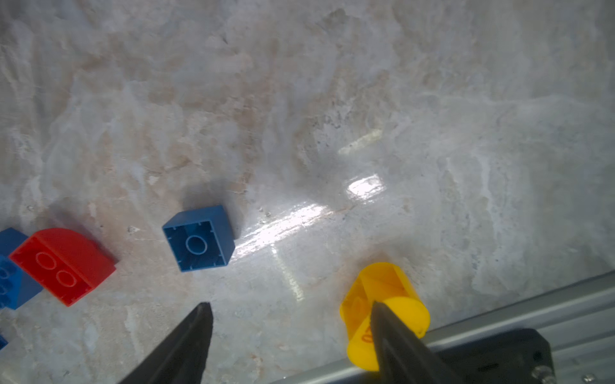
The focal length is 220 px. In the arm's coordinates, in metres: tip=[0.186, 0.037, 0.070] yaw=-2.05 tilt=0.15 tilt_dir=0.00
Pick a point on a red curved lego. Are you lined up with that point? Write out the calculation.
Red curved lego: pixel (62, 260)
Spot straight below the gripper: (295, 237)
Offset right in the image ~ -0.151 m
Offset up in the image ~ -0.007 m
Image right, in the arm's axes = (cos(yaw), sin(yaw)) = (cos(-2.05), sin(-2.05)) = (-0.461, -0.887)
Image up, in the arm's axes = (-sin(yaw), cos(yaw)) = (0.887, -0.461)
Move = offset right * image right + offset up * image up = -0.151 * (-0.461, -0.887) + (-0.007) * (0.887, -0.461) = (0.063, 0.137) m
Goal = tip + move = (0.186, 0.037) + (0.063, 0.137) = (0.249, 0.174) m
Length of the move = sqrt(0.063**2 + 0.137**2) = 0.151 m
Lined up (within 0.02 m)? 0.151 >= 0.02, so no
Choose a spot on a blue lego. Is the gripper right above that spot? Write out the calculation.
Blue lego: pixel (197, 231)
Spot straight below the gripper: (295, 237)
Offset right in the image ~ -0.061 m
Offset up in the image ~ 0.012 m
Image right, in the arm's axes = (cos(yaw), sin(yaw)) = (cos(-2.05), sin(-2.05)) = (-0.461, -0.887)
Image up, in the arm's axes = (-sin(yaw), cos(yaw)) = (0.887, -0.461)
Move = offset right * image right + offset up * image up = -0.061 * (-0.461, -0.887) + 0.012 * (0.887, -0.461) = (0.039, 0.049) m
Goal = tip + move = (0.186, 0.037) + (0.039, 0.049) = (0.225, 0.086) m
Length of the move = sqrt(0.039**2 + 0.049**2) = 0.063 m
Lined up (within 0.02 m)? 0.063 >= 0.02, so no
